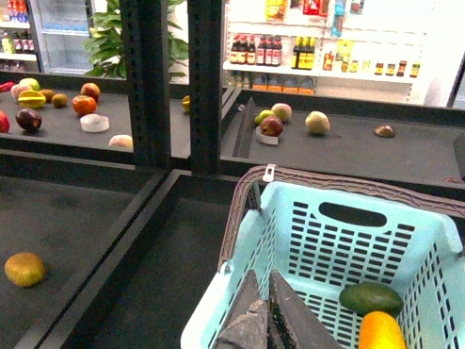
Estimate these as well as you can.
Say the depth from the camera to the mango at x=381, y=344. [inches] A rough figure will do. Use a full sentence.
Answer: The camera is separated from the mango at x=381, y=344 by 20 inches.
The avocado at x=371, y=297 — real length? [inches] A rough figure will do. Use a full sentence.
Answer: The longest visible dimension of the avocado at x=371, y=297 is 4 inches.
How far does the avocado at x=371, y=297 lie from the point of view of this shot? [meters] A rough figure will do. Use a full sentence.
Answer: From where the picture was taken, the avocado at x=371, y=297 is about 0.60 meters away.
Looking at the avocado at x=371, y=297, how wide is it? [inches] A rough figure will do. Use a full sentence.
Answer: The width across the avocado at x=371, y=297 works out to 2 inches.
